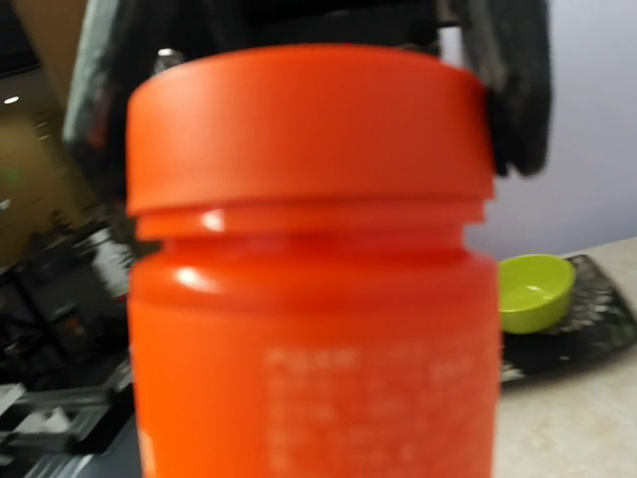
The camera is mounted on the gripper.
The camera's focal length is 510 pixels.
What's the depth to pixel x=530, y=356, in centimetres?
49.2 centimeters
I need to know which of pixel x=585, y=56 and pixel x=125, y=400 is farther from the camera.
Pixel x=125, y=400
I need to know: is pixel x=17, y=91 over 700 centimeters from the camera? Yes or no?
No
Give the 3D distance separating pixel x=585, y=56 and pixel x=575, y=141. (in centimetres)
11.3 centimeters
